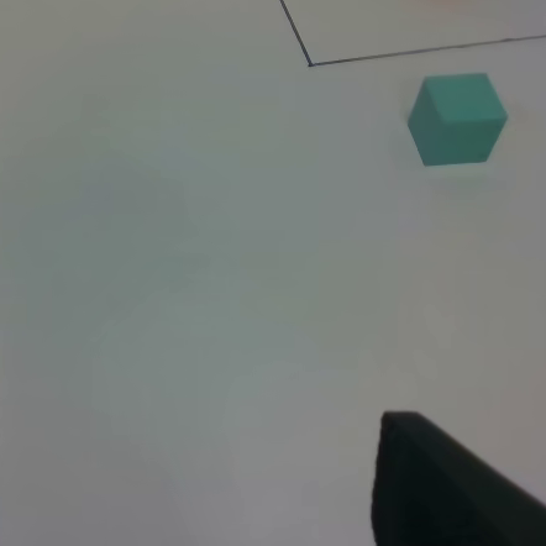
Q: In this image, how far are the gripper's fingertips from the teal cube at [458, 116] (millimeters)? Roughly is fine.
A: 395
